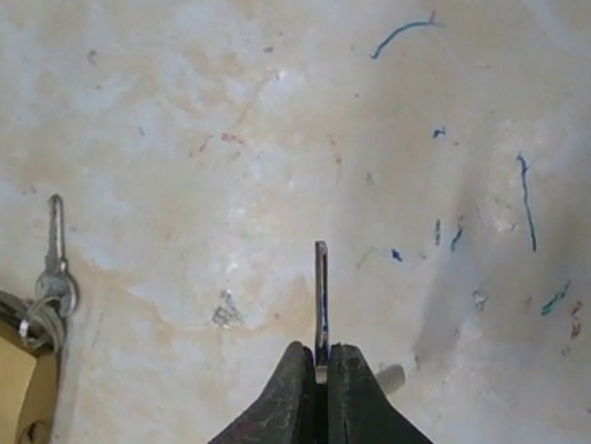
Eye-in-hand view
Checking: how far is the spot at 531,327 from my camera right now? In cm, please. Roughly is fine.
18 centimeters
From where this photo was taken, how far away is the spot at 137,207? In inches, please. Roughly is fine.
9 inches
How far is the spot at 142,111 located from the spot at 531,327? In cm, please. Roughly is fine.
14 centimeters
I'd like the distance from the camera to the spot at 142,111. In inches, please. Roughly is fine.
9 inches
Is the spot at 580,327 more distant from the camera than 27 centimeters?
no
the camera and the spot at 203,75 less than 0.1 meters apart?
no
